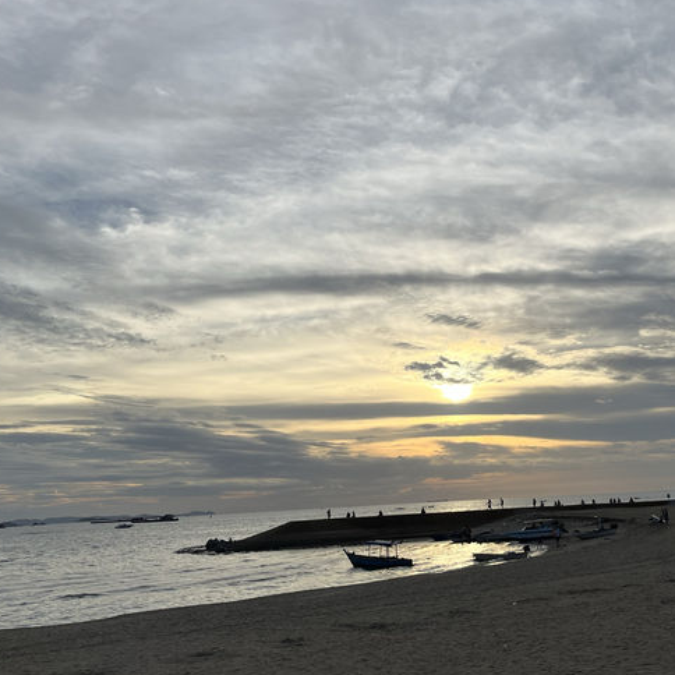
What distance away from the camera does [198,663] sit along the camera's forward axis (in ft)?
69.3

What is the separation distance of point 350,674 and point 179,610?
863 inches

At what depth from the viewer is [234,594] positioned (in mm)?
54309

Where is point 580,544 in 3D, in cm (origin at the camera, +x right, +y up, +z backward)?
(2066, -1763, -7203)

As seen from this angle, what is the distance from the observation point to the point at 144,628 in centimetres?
3108

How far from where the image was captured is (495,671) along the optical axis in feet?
55.9

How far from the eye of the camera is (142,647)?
988 inches

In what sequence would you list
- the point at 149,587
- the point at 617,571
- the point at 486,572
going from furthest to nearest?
the point at 149,587 > the point at 486,572 > the point at 617,571

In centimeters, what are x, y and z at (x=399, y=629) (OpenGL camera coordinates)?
(178, -841, -2429)

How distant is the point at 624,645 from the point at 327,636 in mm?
8651

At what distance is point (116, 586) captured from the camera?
223 feet

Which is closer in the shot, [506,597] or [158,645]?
[158,645]

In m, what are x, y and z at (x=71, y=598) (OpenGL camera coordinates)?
(-18.51, -18.24, -58.50)

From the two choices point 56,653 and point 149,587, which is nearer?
point 56,653

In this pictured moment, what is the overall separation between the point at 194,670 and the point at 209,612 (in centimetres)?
1587

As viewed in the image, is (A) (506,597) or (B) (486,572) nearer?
(A) (506,597)

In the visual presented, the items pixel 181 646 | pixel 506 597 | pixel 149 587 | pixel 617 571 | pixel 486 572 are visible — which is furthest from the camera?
pixel 149 587

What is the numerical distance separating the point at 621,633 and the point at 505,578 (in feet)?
69.7

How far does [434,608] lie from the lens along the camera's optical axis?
2860cm

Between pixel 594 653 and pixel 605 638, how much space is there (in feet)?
6.47

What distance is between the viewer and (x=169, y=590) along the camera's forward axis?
201ft

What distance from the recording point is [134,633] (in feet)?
96.5

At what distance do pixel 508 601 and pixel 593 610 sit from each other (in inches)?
170
